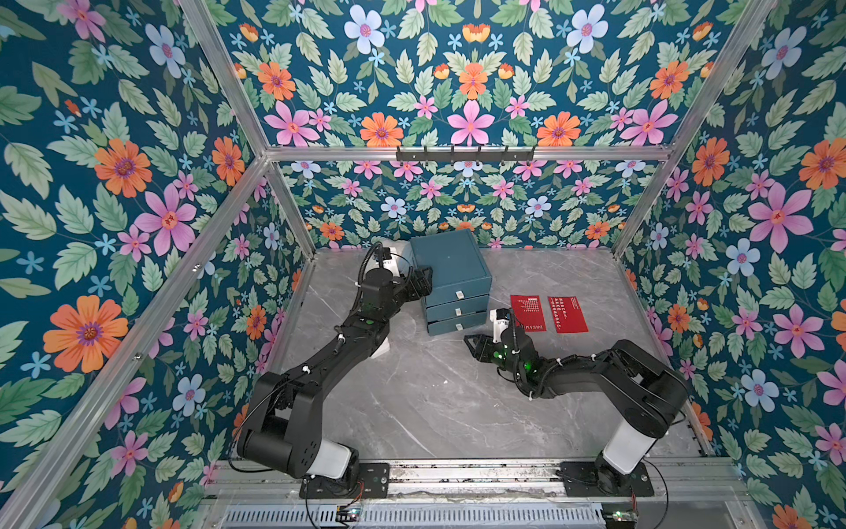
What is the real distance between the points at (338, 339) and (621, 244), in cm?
108.5
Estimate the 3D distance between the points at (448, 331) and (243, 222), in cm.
65.8
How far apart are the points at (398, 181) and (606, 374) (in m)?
0.811
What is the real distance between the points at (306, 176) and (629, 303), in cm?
112.8
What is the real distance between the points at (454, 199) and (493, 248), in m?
0.277
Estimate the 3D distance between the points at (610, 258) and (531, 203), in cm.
38.3
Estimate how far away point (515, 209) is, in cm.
112.4
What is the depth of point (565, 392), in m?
0.635
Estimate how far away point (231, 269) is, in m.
0.844
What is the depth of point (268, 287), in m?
1.019
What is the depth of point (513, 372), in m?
0.738
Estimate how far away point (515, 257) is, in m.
1.211
